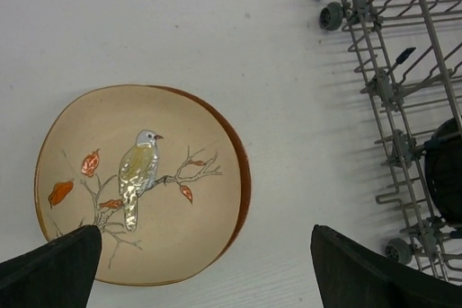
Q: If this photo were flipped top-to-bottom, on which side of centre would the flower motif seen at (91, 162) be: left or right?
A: left
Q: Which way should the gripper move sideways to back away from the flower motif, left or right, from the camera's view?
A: right
